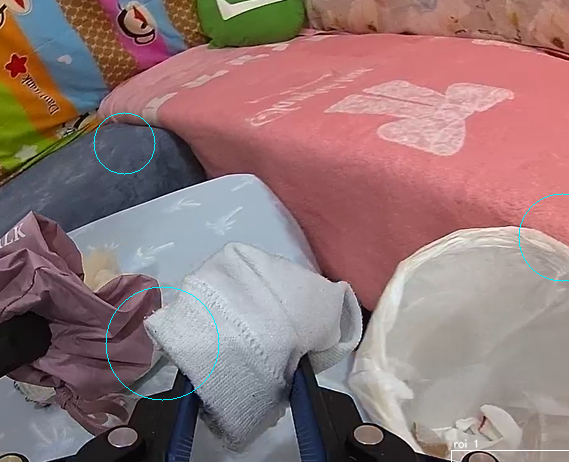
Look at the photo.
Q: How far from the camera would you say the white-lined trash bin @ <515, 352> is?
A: Approx. 35.4cm
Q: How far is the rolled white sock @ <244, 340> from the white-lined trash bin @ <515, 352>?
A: Approx. 38.5cm
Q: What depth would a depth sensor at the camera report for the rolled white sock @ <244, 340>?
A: Approx. 9.9cm
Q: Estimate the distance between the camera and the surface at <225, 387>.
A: Approx. 9.7cm
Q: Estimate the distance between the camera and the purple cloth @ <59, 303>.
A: Approx. 12.1cm
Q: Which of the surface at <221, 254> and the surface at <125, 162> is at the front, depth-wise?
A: The surface at <221, 254>
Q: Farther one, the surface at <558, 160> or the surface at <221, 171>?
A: The surface at <221, 171>
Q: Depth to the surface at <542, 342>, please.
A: Approx. 31.9cm
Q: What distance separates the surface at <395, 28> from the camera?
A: Approx. 97.7cm
